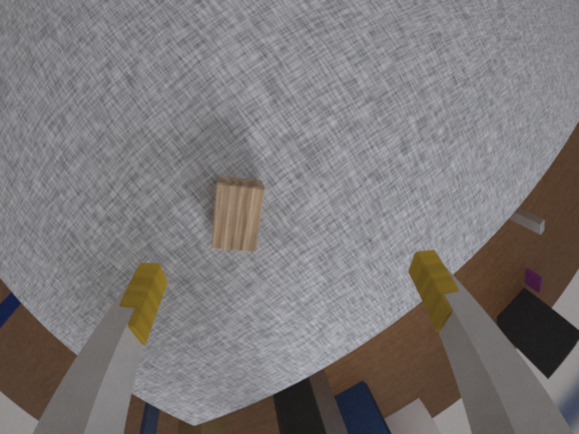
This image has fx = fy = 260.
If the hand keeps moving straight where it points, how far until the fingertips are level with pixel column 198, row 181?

About 113 mm.

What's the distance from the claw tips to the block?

About 95 mm.

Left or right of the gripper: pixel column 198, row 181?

Left.

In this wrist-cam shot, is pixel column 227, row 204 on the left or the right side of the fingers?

Left.

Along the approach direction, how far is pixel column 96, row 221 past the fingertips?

About 93 mm.

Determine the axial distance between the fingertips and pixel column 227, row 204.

About 86 mm.

